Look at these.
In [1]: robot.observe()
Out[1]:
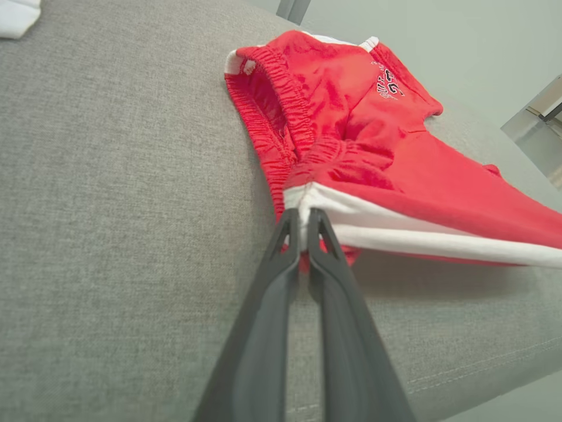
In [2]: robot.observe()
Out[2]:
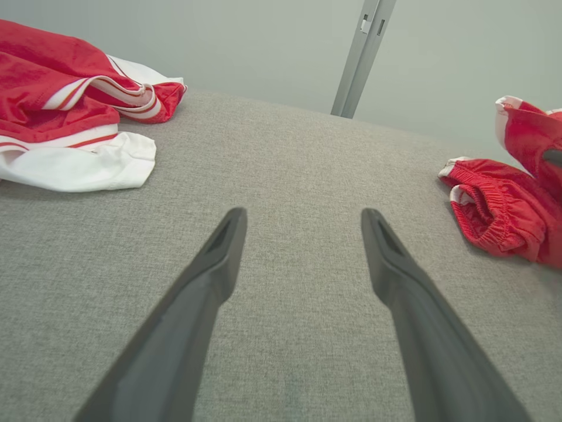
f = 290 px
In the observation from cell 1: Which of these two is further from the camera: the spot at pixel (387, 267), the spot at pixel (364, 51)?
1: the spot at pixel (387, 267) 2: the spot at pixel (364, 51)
2: the spot at pixel (364, 51)

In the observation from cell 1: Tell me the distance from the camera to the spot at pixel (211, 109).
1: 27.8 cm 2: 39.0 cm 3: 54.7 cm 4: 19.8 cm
4: 19.8 cm

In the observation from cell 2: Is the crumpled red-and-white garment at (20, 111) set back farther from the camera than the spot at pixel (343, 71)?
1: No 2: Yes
1: No

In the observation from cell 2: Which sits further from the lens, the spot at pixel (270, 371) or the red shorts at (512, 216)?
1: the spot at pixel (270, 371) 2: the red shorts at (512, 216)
2: the red shorts at (512, 216)

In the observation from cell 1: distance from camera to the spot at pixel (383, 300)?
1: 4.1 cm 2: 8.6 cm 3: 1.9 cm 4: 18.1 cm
4: 18.1 cm

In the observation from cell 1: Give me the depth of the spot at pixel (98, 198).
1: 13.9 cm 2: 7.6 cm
1: 13.9 cm

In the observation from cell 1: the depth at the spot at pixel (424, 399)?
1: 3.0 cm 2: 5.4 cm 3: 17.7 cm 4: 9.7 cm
3: 17.7 cm

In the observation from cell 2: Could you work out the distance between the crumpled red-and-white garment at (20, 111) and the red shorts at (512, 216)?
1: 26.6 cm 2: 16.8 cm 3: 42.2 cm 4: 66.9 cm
3: 42.2 cm

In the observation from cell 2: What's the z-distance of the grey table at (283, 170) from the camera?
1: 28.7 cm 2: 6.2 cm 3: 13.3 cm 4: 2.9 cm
1: 28.7 cm

